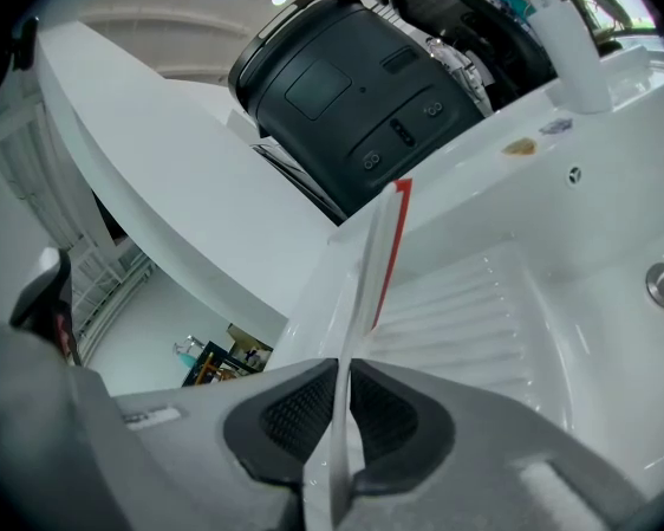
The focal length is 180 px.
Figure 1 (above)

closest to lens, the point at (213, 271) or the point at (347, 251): point at (213, 271)
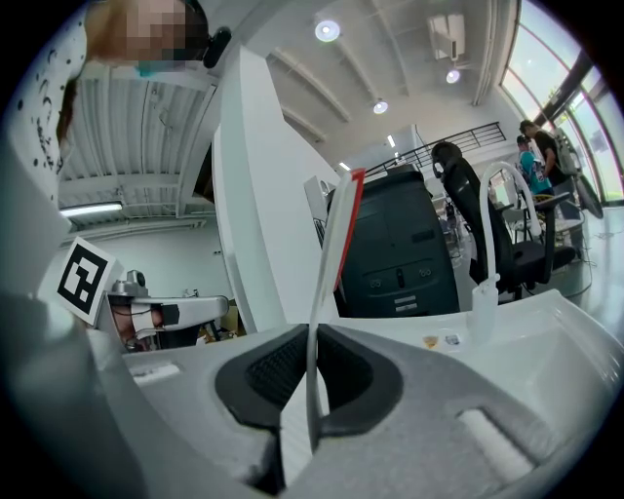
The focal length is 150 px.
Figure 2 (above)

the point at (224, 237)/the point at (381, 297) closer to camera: point at (381, 297)
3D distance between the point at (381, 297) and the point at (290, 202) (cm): 57
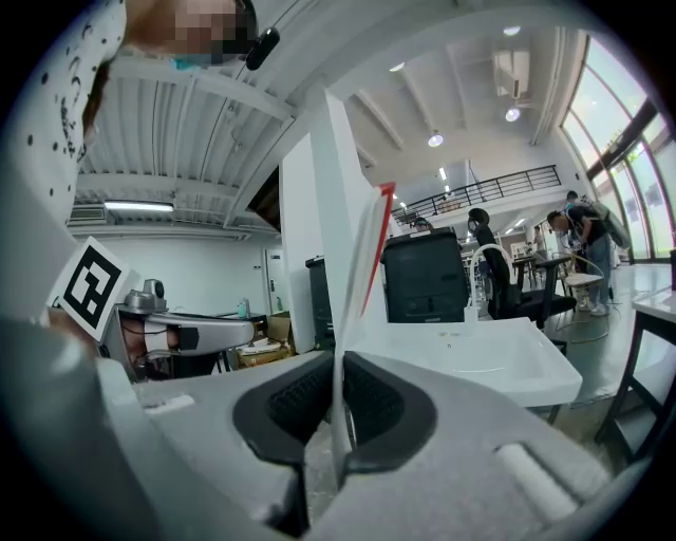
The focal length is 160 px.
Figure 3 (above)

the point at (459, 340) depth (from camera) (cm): 51
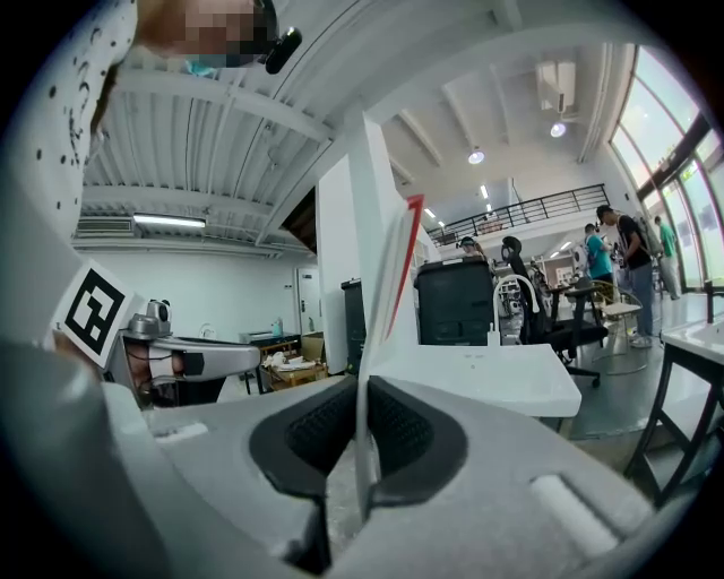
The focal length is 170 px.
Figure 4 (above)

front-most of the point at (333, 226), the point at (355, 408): point at (355, 408)
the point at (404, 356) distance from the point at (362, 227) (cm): 77
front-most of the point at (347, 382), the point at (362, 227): point at (347, 382)
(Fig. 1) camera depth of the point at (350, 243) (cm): 28
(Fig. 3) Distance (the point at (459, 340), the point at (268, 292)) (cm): 421
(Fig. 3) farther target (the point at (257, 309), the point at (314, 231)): point at (257, 309)
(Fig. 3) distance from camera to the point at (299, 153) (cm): 179
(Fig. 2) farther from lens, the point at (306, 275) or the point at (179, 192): point at (179, 192)
